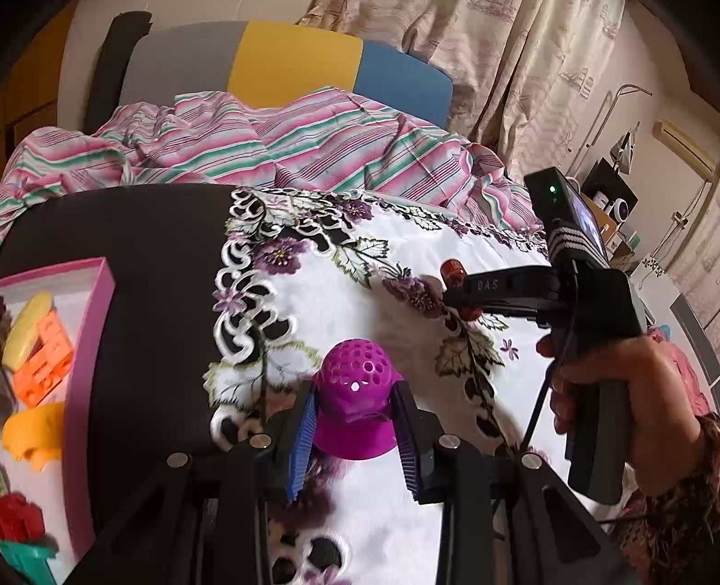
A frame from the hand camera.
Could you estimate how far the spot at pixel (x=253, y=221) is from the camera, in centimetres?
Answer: 28.0 centimetres
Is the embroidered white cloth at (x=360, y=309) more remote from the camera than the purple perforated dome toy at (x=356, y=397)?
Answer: Yes
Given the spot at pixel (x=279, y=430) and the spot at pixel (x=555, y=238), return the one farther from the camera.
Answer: The spot at pixel (x=555, y=238)
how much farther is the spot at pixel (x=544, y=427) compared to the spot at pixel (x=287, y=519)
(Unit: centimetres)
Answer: 9.6 centimetres
